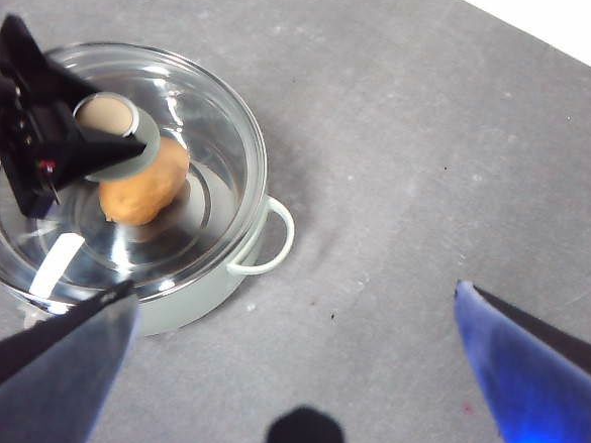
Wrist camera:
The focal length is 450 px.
I'd like the distance from the camera to the potato @ (144,183). Answer in inches. Use a full sentence.
=> The distance between the camera and the potato @ (144,183) comes out to 16.0 inches.
distance left right from fingers to the potato @ (144,183) in inches? Use a full sentence.
=> The lateral move that lines the hand up with the potato @ (144,183) is 5.3 inches to the left.
